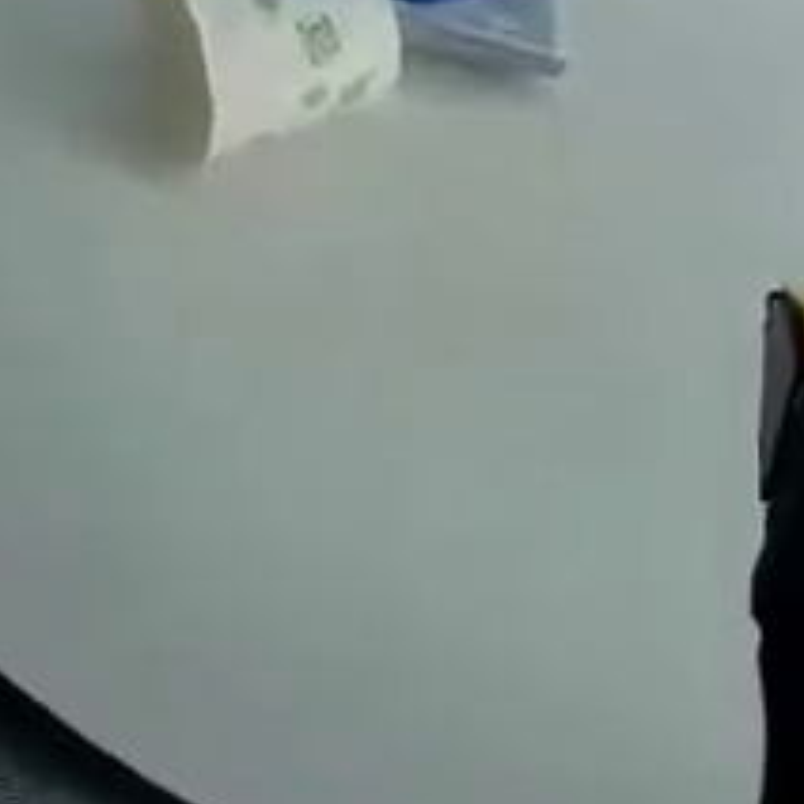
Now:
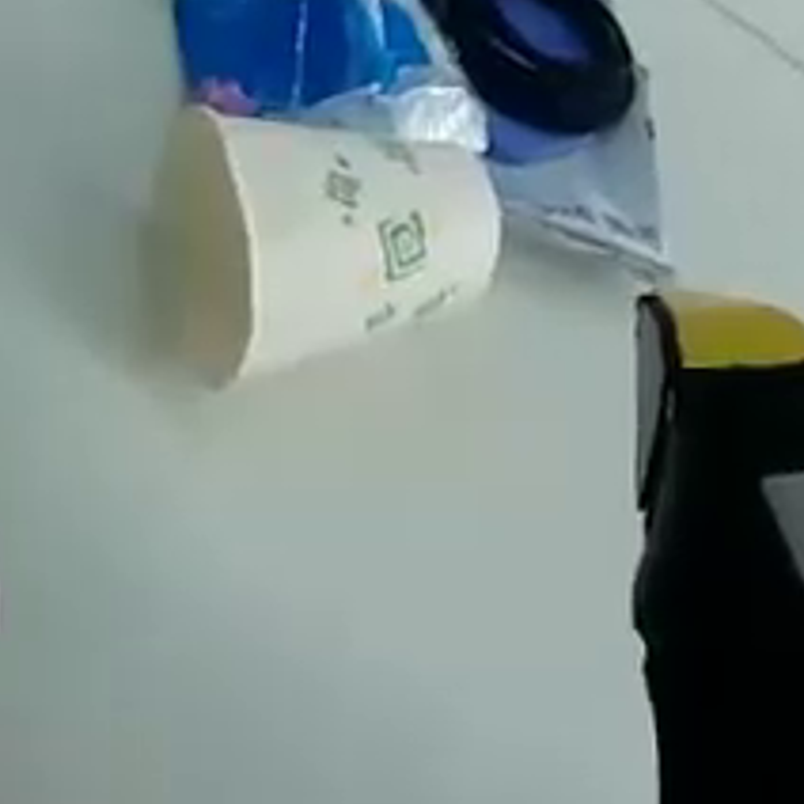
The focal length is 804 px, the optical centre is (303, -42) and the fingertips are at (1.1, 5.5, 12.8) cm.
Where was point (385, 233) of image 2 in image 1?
[304, 31]
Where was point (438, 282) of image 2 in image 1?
[356, 69]
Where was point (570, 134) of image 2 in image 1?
out of view
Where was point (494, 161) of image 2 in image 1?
out of view
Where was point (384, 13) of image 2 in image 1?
out of view
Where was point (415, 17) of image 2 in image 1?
out of view
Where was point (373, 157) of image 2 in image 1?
out of view
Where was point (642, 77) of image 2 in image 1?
out of view
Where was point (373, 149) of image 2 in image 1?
out of view
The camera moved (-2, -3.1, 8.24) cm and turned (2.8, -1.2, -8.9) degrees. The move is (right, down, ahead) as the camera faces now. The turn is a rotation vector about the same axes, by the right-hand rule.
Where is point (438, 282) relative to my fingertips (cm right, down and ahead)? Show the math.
Match in image 1: (356, 69)
Lens distortion: too large to triangulate
Depth by eye ≈ 20.4 cm
Right of the camera ≈ 3.7 cm
Down from the camera ≈ 8.8 cm
Offset = (right, down, depth) - fingertips = (3.7, 8.8, 20.4) - (1.1, 5.5, 12.8) = (2.6, 3.3, 7.6) cm
Would the fingertips close on that exact spot? no
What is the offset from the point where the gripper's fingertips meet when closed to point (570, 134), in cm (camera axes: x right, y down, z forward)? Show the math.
Match in image 1: out of view, so can't triangulate
Depth by eye ≈ 30.6 cm
Right of the camera ≈ 10.8 cm
Down from the camera ≈ 7.1 cm
Offset = (right, down, depth) - fingertips = (10.8, 7.1, 30.6) - (1.1, 5.5, 12.8) = (9.7, 1.6, 17.8) cm
Would the fingertips close on that exact spot? no
